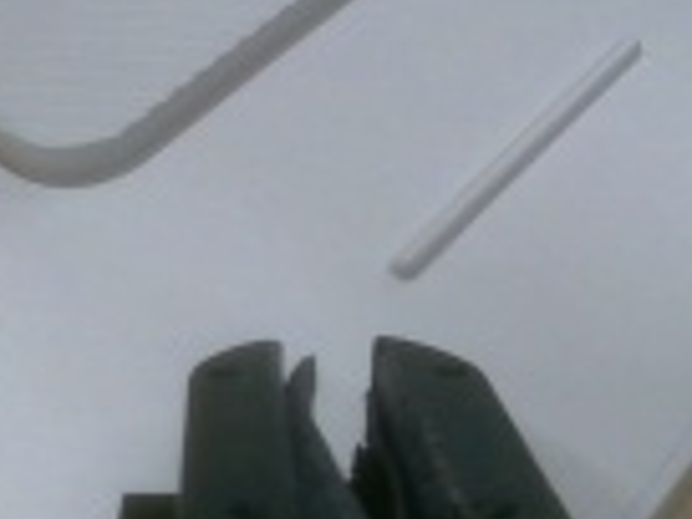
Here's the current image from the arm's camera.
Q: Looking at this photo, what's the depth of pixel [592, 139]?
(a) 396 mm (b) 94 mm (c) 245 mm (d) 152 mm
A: (d)
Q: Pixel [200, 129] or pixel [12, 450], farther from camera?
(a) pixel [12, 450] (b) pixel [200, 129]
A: (b)
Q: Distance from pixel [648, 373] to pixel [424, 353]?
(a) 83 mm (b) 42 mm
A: (b)
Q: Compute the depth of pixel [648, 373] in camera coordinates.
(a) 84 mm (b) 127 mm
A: (b)
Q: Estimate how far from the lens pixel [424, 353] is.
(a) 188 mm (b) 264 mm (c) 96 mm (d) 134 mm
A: (c)
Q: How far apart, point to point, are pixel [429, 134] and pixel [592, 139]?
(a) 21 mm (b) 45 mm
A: (a)
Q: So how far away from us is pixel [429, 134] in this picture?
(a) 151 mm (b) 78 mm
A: (a)
